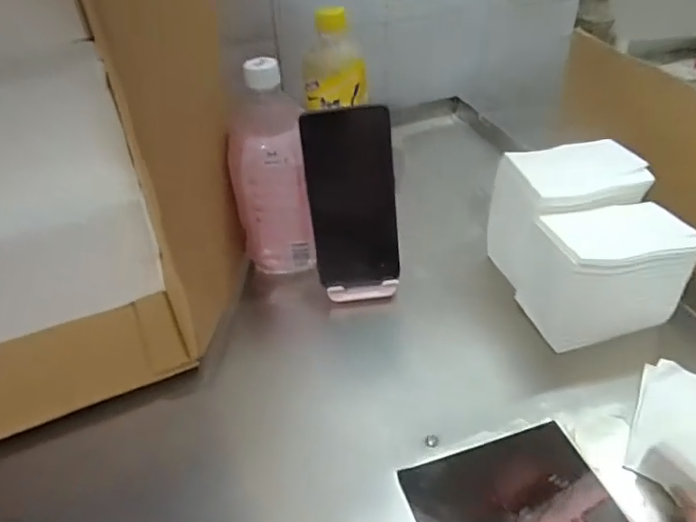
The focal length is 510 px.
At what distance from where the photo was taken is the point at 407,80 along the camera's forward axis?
72.6cm

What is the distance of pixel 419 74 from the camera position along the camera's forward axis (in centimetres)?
73.2

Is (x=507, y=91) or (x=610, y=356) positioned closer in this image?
(x=610, y=356)

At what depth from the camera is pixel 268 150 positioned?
17.64 inches

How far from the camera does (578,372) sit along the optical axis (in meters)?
0.432

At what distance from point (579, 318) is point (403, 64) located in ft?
1.507

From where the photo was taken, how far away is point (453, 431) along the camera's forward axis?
0.460 m

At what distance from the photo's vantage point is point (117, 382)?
51.1 cm

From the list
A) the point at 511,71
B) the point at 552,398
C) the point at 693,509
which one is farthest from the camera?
the point at 511,71

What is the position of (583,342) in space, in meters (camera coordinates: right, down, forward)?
(0.187, 0.065, 0.413)

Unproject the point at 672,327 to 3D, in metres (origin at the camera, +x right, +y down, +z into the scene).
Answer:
(0.278, 0.057, 0.446)

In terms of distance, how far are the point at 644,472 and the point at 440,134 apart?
529 mm

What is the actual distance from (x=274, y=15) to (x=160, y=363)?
45.6 cm

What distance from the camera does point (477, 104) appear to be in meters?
0.793

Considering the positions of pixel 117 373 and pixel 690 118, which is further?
pixel 117 373

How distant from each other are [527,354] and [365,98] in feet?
0.983

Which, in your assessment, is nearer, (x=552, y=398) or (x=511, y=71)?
(x=552, y=398)

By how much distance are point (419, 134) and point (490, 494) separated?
0.494 m

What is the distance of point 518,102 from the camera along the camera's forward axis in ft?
2.666

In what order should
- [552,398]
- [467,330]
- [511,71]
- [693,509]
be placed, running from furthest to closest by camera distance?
[511,71], [467,330], [552,398], [693,509]

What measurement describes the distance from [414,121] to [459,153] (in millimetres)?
95

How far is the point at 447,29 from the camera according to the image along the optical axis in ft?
2.358

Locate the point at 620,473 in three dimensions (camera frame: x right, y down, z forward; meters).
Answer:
(0.181, 0.142, 0.347)
